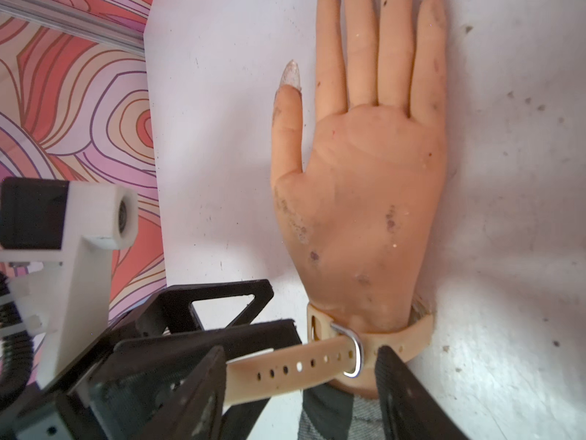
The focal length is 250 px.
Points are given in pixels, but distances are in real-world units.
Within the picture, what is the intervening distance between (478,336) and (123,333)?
0.180 m

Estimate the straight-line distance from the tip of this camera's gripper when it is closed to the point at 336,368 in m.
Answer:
0.015

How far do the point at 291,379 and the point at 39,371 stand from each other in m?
0.108

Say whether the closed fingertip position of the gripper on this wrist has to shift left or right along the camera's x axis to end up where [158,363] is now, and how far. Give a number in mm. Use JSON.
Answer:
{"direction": "left", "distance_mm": 57}

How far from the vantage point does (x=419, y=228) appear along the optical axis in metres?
0.105

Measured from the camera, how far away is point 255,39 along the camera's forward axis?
23.1 cm

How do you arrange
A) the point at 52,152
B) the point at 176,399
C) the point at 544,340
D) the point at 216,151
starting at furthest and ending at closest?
1. the point at 52,152
2. the point at 216,151
3. the point at 544,340
4. the point at 176,399

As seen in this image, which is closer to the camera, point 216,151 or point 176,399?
point 176,399

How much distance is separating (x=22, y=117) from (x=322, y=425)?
71.0 centimetres

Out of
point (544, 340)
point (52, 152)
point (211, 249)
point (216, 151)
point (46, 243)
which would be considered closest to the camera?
point (544, 340)

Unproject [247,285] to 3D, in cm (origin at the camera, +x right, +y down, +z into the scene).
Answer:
(-3.6, 4.9, 20.1)

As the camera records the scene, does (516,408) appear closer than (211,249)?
Yes

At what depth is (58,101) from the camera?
0.525 meters

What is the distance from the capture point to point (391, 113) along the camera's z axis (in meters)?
0.109

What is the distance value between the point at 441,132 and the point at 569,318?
8.2cm

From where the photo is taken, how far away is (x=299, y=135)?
5.52 inches

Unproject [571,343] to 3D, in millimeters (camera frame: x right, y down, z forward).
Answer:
(105, 43, 87)

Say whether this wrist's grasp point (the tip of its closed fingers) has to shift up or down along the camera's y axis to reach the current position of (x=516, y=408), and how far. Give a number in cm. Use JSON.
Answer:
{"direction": "down", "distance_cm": 2.5}

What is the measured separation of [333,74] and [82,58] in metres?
0.674

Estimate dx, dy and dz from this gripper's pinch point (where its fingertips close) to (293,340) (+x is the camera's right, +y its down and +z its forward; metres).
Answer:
(-0.005, 0.006, 0.028)

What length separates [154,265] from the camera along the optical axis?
61.2cm

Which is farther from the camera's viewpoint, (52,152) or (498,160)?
(52,152)

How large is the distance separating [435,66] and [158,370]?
0.161 meters

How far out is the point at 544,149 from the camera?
0.288 feet

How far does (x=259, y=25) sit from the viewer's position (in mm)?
224

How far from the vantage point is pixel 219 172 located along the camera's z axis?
1.026ft

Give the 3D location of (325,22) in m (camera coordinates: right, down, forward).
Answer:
(0.018, -0.101, 0.135)
